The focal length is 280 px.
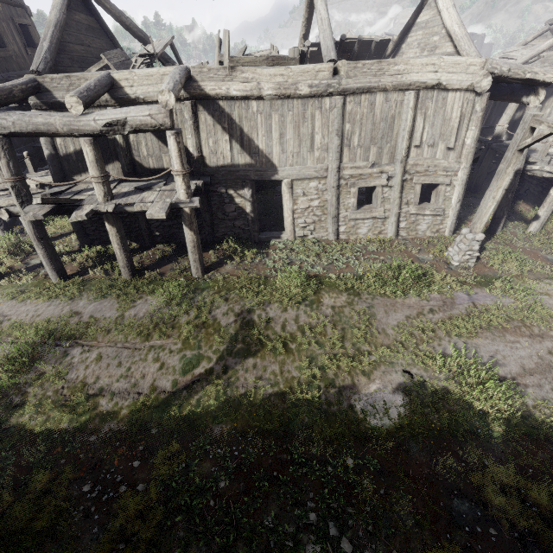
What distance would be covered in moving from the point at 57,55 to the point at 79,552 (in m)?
13.7

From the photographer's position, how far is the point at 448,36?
33.0 feet

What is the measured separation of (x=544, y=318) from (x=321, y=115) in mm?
9035

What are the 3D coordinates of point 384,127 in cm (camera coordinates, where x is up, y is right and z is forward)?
(506, 368, 938)

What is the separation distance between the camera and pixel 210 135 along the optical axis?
920 cm

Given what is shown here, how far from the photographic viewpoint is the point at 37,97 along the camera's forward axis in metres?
8.38

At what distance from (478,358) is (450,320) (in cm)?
126

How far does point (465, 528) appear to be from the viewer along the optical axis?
4484 millimetres

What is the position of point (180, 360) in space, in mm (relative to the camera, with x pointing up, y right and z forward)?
(-2058, -2353, 6754)

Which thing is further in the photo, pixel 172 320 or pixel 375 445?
pixel 172 320

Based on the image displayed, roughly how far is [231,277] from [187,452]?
530cm

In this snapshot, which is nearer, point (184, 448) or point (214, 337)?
point (184, 448)

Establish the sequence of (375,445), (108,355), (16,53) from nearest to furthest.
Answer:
1. (375,445)
2. (108,355)
3. (16,53)

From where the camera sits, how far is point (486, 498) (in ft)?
15.4

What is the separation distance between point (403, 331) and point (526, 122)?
21.4ft

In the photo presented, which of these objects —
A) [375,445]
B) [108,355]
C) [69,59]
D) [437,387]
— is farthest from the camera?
[69,59]

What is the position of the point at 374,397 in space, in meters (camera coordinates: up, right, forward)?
(-2.64, 2.14, 6.02)

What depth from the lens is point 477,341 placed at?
283 inches

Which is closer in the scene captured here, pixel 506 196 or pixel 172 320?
pixel 172 320

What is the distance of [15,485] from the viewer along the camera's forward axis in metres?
4.96

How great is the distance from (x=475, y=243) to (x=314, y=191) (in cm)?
588

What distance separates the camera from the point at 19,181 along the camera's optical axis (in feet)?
25.1

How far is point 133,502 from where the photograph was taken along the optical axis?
4613mm
